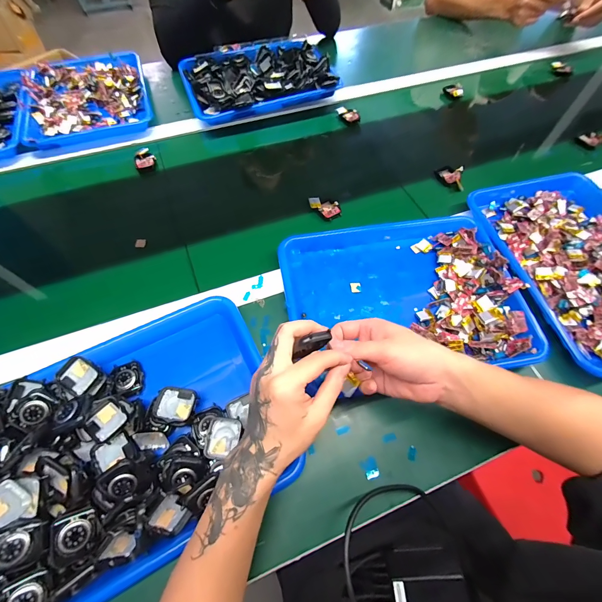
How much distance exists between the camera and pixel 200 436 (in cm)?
33.9

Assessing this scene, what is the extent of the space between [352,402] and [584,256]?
0.408 meters

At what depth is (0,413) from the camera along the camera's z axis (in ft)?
1.049

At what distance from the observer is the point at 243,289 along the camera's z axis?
0.447 metres

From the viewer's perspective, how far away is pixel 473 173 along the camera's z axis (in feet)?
4.253

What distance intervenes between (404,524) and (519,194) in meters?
0.571

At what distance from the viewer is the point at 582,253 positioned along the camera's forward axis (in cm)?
44.3

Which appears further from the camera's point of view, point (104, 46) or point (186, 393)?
point (104, 46)

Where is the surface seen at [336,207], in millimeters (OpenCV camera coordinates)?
(63, -163, 518)

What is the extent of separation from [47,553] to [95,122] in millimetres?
719

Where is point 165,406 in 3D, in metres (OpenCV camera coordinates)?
(-0.157, 0.123, 0.344)

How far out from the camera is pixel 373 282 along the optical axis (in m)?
0.452

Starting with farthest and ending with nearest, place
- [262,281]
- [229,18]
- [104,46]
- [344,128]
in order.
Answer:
[104,46] > [229,18] > [344,128] > [262,281]

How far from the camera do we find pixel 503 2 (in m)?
0.764

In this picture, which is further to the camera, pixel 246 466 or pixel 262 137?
pixel 262 137

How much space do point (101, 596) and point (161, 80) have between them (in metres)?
0.923

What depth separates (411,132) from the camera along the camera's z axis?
69.8cm

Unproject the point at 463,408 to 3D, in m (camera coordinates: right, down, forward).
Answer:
(0.161, 0.107, 0.295)

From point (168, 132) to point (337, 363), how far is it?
0.615 m

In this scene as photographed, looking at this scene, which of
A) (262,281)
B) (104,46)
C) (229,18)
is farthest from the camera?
(104,46)

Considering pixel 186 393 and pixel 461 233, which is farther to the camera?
pixel 461 233

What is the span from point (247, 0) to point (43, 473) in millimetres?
1000

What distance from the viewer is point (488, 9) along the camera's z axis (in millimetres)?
796
